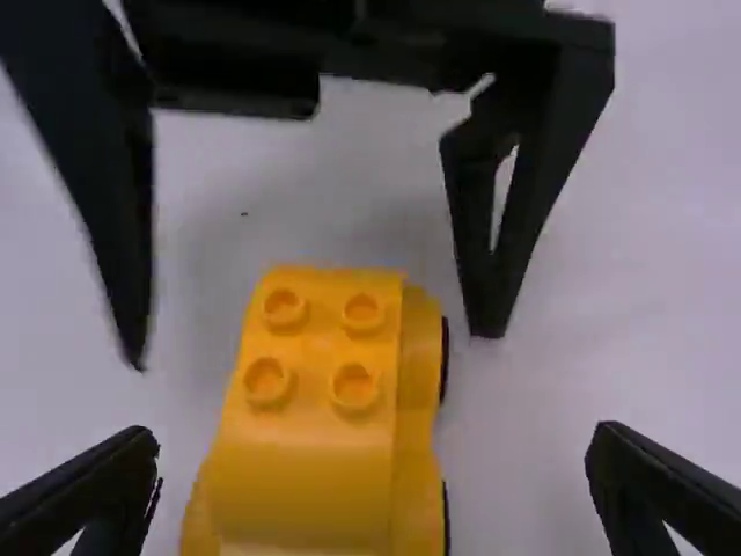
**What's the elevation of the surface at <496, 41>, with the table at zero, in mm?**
It's 85mm up.

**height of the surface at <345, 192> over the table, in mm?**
Its height is 0mm.

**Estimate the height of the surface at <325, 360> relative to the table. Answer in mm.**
It's 55mm up.

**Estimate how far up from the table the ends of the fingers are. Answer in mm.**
The drop is 41mm.

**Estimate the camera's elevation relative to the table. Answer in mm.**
The camera is at 138mm.

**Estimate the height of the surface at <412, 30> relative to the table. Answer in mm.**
It's 89mm up.

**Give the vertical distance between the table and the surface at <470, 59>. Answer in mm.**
Its height is 78mm.

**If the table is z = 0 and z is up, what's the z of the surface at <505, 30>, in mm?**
Its height is 89mm.

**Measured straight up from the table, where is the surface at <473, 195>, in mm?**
Its height is 35mm.

